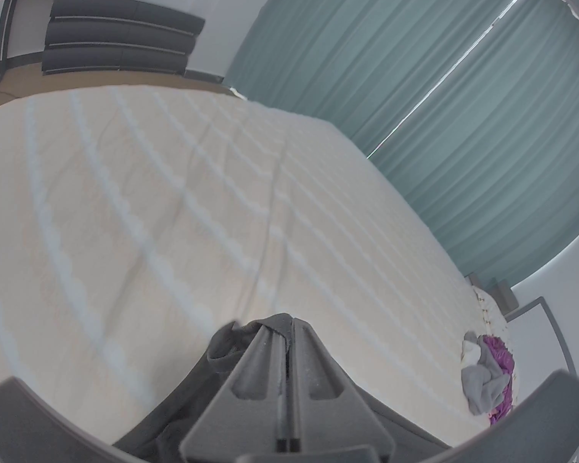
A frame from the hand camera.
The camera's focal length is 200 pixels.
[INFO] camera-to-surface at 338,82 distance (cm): 124.8
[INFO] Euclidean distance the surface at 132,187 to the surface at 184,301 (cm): 14.3
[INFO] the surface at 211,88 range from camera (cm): 151.3
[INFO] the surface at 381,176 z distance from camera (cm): 104.4
